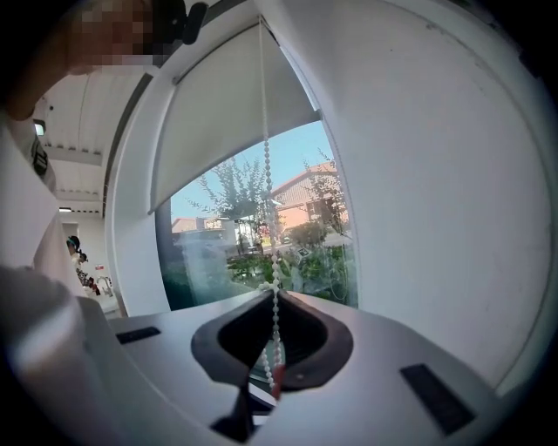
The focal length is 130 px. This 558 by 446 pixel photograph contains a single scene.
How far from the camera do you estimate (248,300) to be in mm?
82

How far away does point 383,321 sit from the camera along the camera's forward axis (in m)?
0.051

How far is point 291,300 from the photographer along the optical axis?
0.277 feet

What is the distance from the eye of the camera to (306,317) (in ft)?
0.230

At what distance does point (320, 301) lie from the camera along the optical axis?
0.263 feet

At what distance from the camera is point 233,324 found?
2.38 inches

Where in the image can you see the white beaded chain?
(270, 220)

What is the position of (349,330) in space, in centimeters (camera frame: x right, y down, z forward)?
(3.5, 5.3, 5.0)

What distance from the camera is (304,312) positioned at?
0.072 m

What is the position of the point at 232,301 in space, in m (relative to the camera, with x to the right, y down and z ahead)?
(-0.032, 0.053, 0.080)

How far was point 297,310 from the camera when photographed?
0.250 feet
